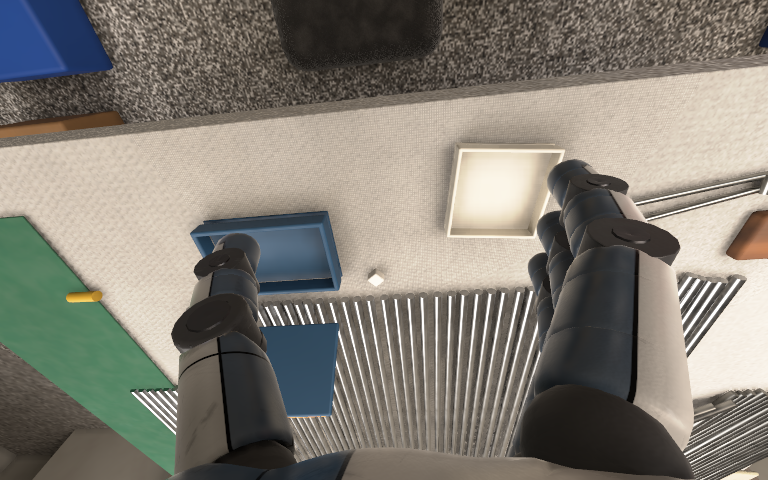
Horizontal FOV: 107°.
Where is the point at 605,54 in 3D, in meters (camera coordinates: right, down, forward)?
(0.713, -0.597, 0.911)

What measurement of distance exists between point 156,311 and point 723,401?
50.24 inches

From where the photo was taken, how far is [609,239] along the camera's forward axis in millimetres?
66

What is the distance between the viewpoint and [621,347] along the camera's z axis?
0.141 feet

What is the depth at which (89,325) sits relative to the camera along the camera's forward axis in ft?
1.902

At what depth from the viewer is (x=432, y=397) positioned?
70.9cm

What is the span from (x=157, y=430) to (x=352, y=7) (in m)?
1.293

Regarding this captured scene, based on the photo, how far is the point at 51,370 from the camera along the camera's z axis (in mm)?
671

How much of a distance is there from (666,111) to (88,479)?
3647 mm

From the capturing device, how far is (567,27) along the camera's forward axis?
2.873ft

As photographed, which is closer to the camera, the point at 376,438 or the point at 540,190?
the point at 540,190

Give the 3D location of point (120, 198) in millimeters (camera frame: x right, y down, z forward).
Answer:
(-399, -63, 429)

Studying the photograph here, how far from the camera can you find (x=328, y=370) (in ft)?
1.325

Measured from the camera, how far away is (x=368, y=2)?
0.715 m

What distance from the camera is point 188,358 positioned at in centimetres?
7.6

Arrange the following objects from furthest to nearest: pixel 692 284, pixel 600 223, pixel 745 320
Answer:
pixel 745 320 > pixel 692 284 > pixel 600 223

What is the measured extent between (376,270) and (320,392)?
19.8 cm

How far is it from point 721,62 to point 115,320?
1090mm

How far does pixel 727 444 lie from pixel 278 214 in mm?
1282

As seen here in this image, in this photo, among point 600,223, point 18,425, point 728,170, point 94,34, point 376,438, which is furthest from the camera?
point 18,425

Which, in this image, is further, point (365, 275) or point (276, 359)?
point (365, 275)

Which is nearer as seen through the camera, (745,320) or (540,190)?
(540,190)

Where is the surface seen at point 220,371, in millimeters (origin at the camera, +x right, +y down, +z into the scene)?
(-41, 33, 70)
